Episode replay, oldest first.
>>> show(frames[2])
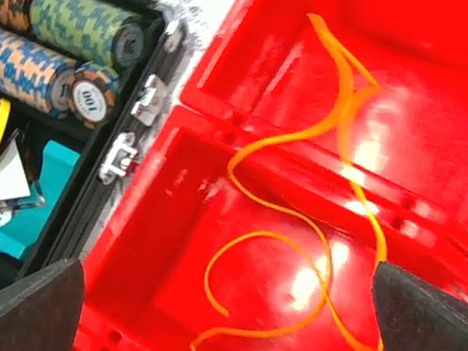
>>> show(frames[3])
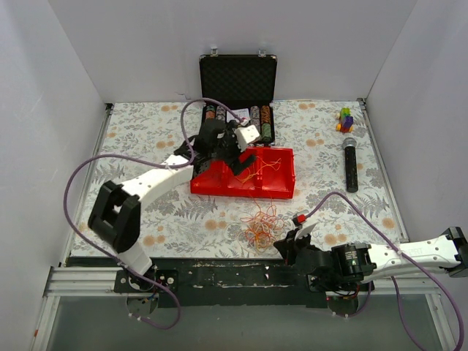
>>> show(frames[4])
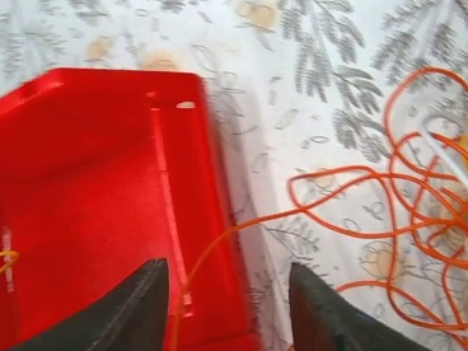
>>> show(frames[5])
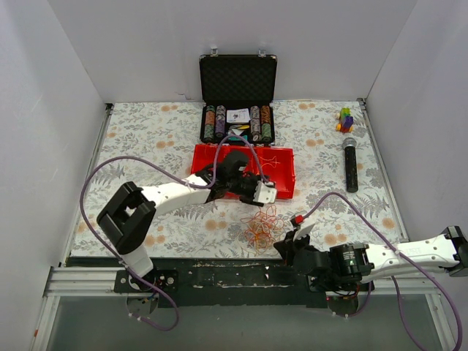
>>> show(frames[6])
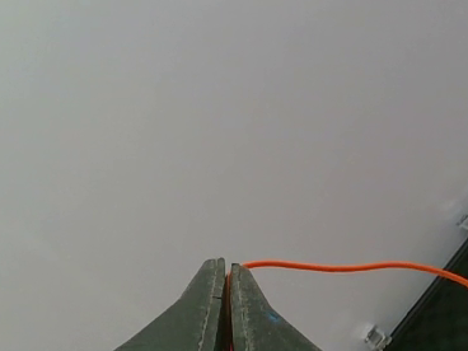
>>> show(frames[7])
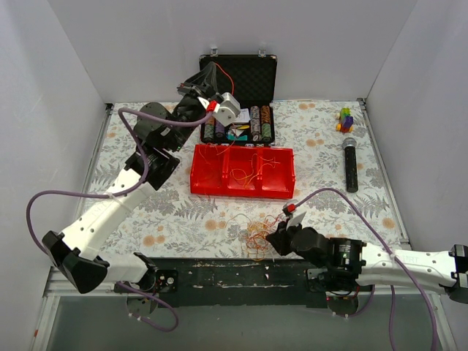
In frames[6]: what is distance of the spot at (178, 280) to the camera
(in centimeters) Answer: 59.6
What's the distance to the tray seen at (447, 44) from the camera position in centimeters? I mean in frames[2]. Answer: 28.6
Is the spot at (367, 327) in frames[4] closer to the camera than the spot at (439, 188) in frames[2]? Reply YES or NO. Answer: YES
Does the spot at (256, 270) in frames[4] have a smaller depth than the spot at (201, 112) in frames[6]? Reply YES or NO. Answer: YES
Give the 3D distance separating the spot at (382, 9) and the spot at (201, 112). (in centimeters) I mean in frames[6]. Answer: 24.1
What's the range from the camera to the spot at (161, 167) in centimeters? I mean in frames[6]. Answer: 58.8
